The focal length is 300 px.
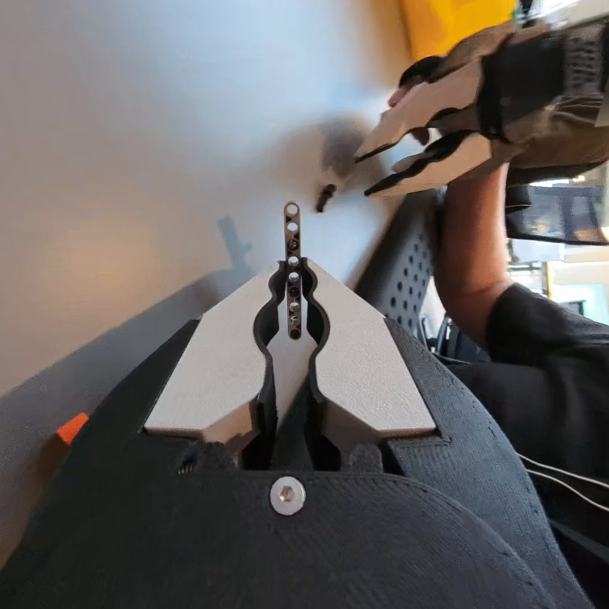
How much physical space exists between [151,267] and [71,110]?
59 millimetres

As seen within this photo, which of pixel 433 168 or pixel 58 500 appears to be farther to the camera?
pixel 433 168

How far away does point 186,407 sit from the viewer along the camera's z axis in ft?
0.228

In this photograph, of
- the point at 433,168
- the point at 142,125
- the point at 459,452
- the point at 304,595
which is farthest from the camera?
the point at 433,168

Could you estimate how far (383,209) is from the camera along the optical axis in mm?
305

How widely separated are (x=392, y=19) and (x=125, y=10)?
13.97 inches

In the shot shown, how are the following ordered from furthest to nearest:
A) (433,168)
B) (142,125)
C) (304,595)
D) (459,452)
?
(433,168)
(142,125)
(459,452)
(304,595)

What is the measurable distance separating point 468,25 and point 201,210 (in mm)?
421

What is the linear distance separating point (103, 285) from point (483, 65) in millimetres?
270

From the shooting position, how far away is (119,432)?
6.4 centimetres

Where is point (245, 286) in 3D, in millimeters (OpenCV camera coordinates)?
(-23, -7, 111)

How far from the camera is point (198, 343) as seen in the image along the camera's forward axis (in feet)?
0.284

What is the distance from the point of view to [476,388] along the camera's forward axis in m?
0.316

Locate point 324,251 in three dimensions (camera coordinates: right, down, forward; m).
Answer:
(0.014, -0.041, 0.221)

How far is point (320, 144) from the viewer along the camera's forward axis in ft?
0.709

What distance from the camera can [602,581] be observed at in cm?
21.1

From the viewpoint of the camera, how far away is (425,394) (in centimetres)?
7.4

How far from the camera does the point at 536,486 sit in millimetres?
252

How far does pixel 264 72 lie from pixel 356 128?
0.116 meters

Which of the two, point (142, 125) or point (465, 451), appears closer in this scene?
point (465, 451)

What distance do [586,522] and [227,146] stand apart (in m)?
0.357

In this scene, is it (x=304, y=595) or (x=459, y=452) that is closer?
(x=304, y=595)

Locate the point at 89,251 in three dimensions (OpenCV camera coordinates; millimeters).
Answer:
(-77, -19, 102)
